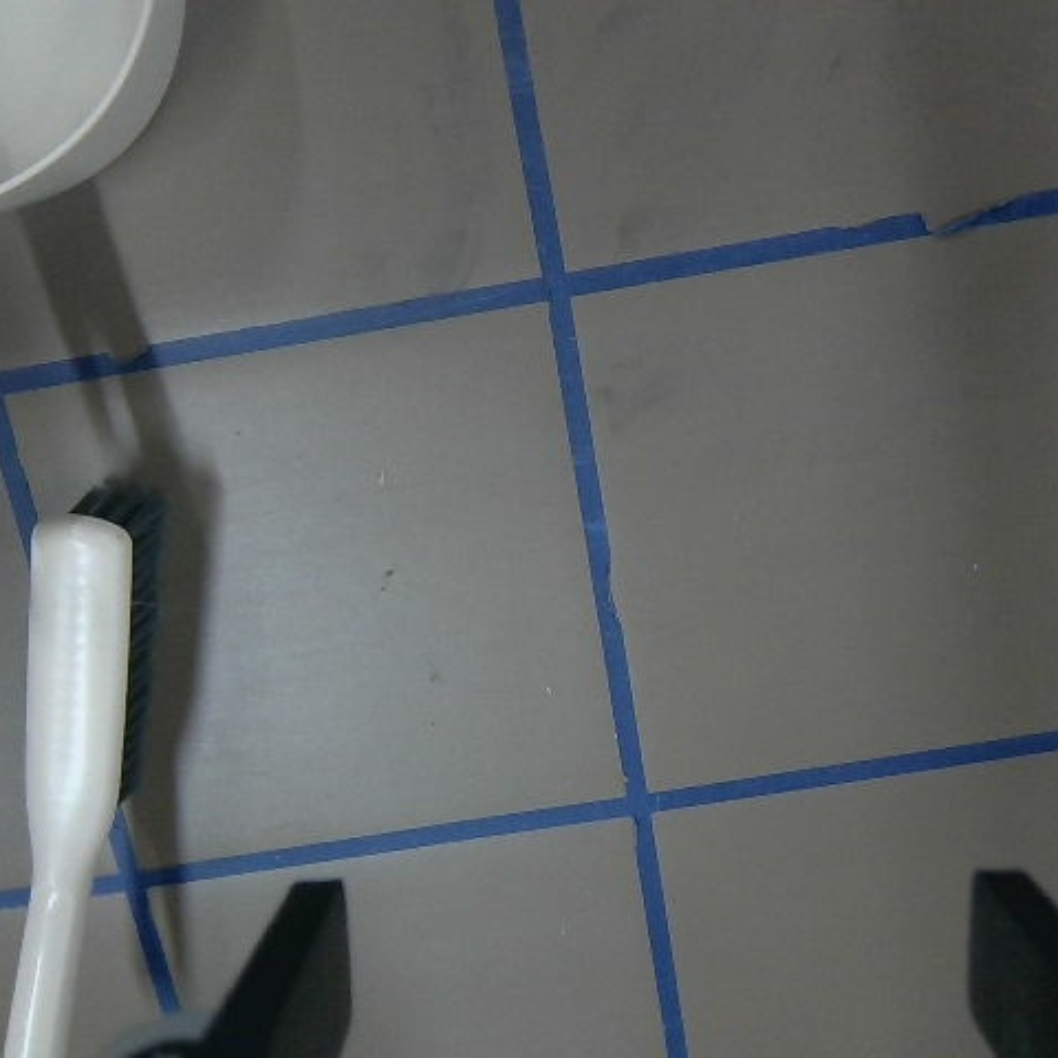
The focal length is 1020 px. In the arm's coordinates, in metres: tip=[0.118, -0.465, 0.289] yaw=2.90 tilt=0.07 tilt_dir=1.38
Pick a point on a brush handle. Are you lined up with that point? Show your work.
Brush handle: pixel (78, 627)
Spot straight below the gripper: (609, 552)
Gap right in the image ≈ -0.207 m
Gap up in the image ≈ -0.014 m
Image right, in the arm's axes = (cos(yaw), sin(yaw)) = (cos(2.90), sin(2.90)) = (-0.971, 0.239)
Image up, in the arm's axes = (-sin(yaw), cos(yaw)) = (-0.239, -0.971)
Move = gap right * image right + gap up * image up = -0.207 * (-0.971, 0.239) + (-0.014) * (-0.239, -0.971) = (0.204, -0.036) m
New position = tip + move = (0.118, -0.465) + (0.204, -0.036) = (0.322, -0.501) m
Distance to move = sqrt(0.204^2 + (-0.036)^2) = 0.207 m
Lined up (within 0.02 m)? 0.207 >= 0.02, so no
